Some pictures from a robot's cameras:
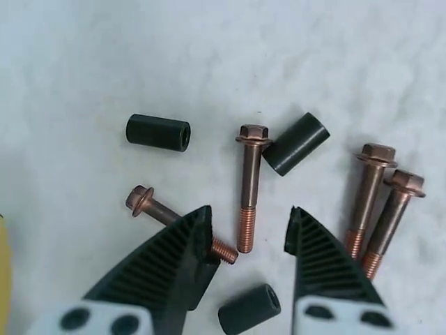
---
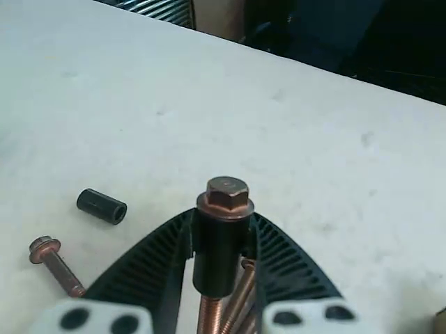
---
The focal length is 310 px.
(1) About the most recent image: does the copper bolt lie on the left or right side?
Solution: left
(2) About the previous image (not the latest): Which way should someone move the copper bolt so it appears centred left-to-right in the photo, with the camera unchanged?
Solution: right
